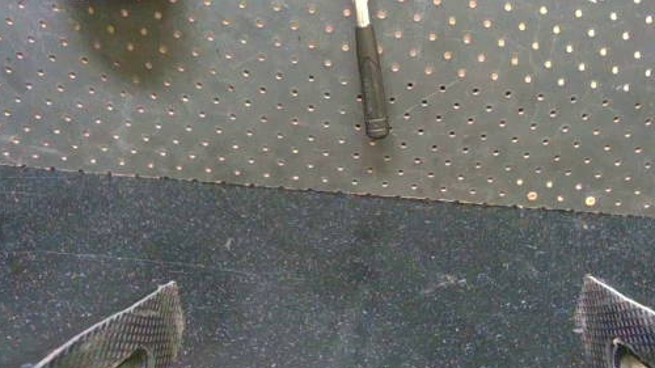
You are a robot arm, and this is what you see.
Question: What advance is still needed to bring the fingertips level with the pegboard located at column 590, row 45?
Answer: 10 in

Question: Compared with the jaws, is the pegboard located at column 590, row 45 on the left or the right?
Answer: right

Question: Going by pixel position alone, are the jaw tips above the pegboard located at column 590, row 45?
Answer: no

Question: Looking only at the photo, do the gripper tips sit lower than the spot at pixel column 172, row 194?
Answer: yes

